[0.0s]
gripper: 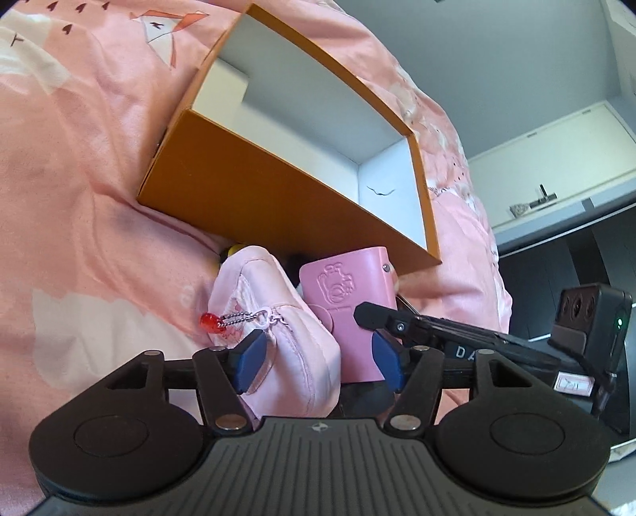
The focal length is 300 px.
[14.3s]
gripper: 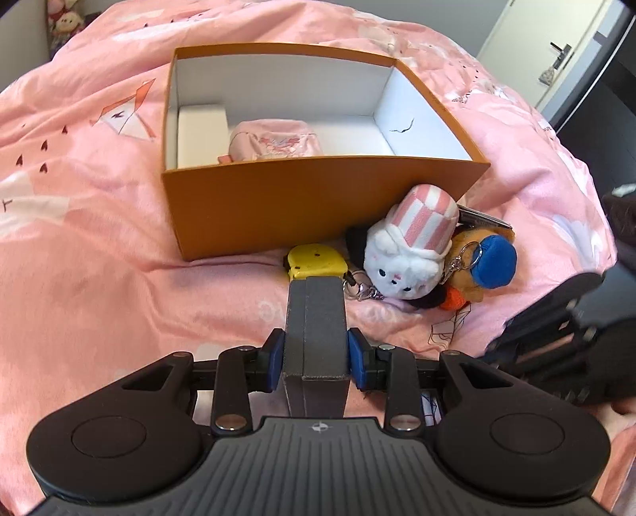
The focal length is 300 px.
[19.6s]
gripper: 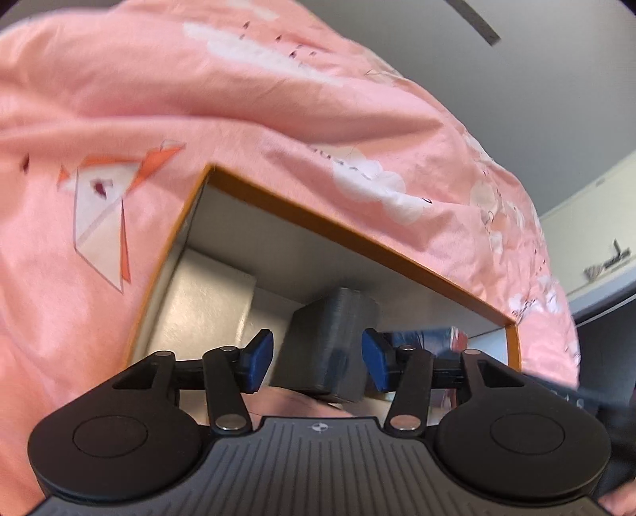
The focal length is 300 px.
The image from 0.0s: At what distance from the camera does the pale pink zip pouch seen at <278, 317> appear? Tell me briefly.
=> About 156 mm from the camera.
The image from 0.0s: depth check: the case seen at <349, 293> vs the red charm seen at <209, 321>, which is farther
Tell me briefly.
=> Farther: the case
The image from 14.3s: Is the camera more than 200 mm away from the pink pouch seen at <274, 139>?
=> yes
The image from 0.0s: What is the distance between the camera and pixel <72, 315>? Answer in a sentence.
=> Pixel <72, 315> sits about 113 mm away.
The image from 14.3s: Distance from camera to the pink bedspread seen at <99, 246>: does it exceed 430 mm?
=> no
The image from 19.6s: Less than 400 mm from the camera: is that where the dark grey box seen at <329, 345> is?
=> yes
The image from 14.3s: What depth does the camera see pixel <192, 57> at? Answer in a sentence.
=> The camera is 250 mm from pixel <192, 57>.
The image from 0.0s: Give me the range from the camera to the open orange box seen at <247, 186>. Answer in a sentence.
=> I'd say 195 mm.
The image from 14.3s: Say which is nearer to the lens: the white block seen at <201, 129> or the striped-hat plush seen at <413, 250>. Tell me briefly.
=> Going with the striped-hat plush.
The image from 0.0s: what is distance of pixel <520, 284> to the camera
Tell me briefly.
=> 1870 mm.
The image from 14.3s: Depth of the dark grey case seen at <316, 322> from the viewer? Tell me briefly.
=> Maybe 145 mm.
